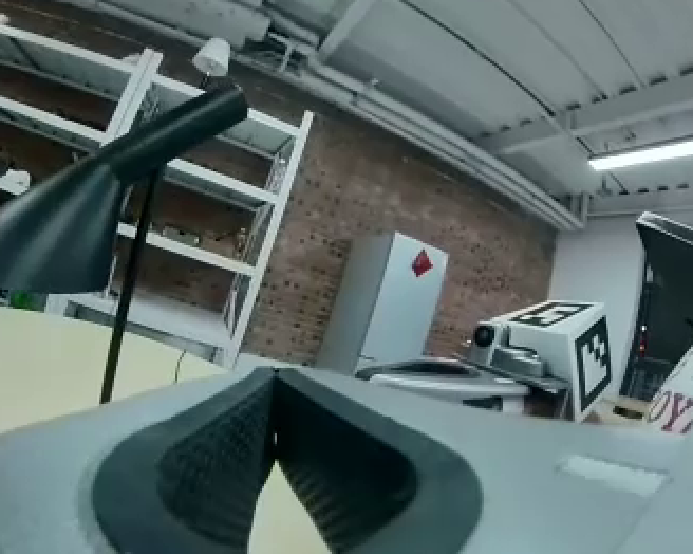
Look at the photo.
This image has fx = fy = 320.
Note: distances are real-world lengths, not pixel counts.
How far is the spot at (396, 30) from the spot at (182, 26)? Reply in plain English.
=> I get 5.1 ft.
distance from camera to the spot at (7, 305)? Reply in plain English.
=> Around 4.2 ft.
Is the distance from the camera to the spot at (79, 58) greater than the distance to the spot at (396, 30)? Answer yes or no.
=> no
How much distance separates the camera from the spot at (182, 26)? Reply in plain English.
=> The spot at (182, 26) sits about 5.4 ft away.
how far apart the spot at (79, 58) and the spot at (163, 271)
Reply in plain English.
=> About 4.9 ft.
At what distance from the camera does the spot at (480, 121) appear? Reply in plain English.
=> It's about 8.8 ft away.
